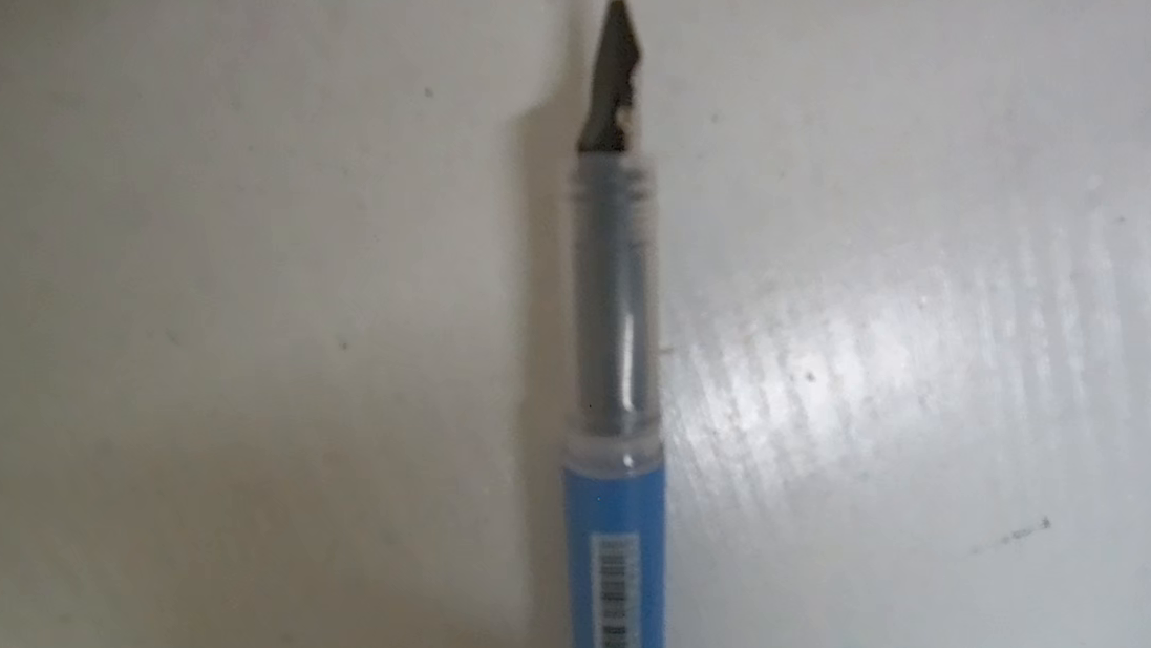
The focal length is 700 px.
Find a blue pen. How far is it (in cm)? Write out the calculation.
Location: (614, 479)
Endpoints: (565, 494), (664, 494)
Span in pixels = 664 - 565 = 99 px
Actual span ~ 1.1 cm
Depth = focal length * actual span / span in pixels = 700 * 1.1 / 99 = 7.8 cm
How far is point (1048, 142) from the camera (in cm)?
8.4
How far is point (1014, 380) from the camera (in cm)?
9.3
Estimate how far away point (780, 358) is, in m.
0.087
